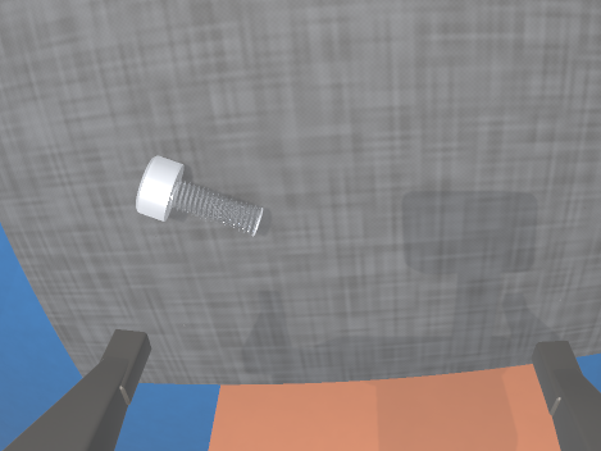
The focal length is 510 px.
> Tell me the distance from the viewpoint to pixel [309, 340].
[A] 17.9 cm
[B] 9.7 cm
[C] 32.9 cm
C
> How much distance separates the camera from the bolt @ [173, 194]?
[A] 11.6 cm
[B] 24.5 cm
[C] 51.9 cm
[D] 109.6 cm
B
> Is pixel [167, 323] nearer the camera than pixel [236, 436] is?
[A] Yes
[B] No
A
